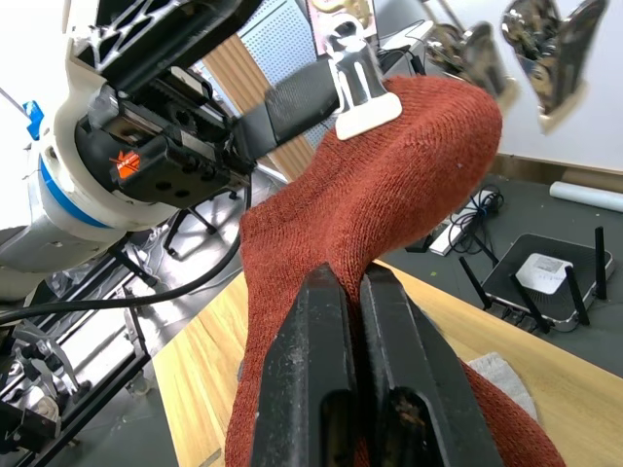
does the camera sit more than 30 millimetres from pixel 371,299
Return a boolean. True
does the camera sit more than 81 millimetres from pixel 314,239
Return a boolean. True
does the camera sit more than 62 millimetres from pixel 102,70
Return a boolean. True
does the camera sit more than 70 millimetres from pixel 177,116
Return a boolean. True
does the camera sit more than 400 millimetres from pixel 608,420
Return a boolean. False
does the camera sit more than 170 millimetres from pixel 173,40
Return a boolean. False
